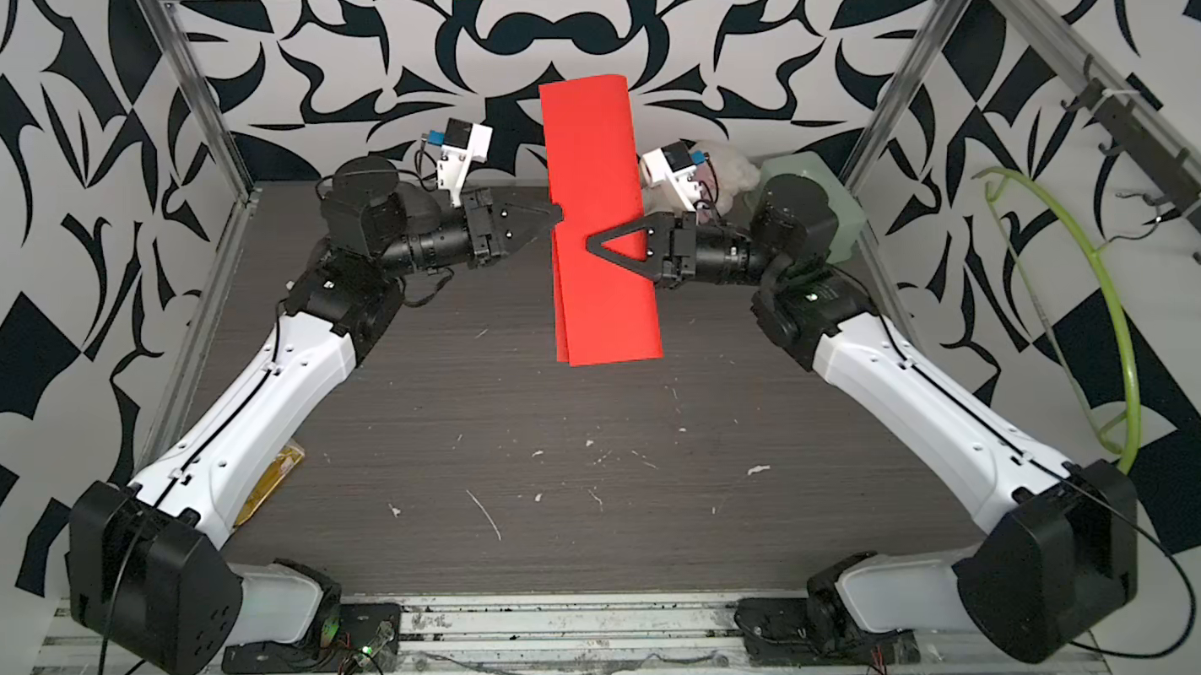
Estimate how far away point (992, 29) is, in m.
0.88
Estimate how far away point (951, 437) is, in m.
0.47
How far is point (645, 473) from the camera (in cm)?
88.5
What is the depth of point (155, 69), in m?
0.99
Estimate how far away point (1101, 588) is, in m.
0.44
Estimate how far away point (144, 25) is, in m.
0.96
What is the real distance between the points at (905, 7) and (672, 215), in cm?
68.6
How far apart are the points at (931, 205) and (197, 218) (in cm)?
123.4
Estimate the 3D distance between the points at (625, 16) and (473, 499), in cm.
75.4
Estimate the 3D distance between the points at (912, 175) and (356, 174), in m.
0.97
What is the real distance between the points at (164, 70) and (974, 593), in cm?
117.2
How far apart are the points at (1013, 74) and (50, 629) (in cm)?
141.4
